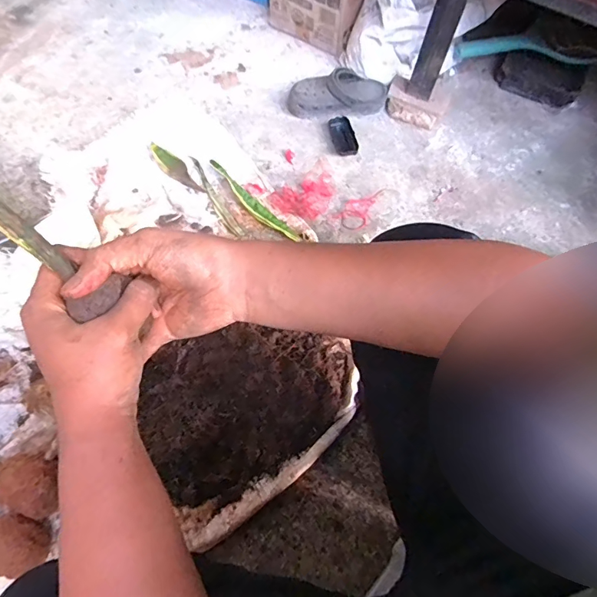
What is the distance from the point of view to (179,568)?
0.284 meters

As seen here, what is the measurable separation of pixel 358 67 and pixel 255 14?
37.8cm

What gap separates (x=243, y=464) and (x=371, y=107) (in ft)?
2.672

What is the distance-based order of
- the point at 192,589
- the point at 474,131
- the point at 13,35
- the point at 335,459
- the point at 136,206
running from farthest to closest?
1. the point at 13,35
2. the point at 474,131
3. the point at 136,206
4. the point at 335,459
5. the point at 192,589

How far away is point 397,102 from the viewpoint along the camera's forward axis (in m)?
0.998

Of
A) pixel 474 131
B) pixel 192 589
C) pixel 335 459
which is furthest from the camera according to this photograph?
pixel 474 131

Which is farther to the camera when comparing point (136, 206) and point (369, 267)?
point (136, 206)

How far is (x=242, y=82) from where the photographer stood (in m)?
1.081

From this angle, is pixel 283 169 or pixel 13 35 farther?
pixel 13 35

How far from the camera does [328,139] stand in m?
1.004

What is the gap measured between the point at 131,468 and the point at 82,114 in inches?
39.86

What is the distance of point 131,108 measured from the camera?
1034 millimetres

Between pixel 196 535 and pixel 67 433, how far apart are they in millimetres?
469

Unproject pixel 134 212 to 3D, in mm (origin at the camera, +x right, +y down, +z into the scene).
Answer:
(-346, -181, 909)

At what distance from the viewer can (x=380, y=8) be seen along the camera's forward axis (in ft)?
3.104

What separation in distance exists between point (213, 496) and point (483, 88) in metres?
1.095

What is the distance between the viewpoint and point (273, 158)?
3.222 feet

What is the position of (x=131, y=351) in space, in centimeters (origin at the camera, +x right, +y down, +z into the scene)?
(-11.6, 3.7, 29.9)

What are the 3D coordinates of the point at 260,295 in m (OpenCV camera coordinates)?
(-0.029, -0.002, 0.324)

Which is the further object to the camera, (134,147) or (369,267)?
(134,147)

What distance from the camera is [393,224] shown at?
923mm

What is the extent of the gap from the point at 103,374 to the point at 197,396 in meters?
0.453

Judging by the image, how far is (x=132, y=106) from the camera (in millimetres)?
1036
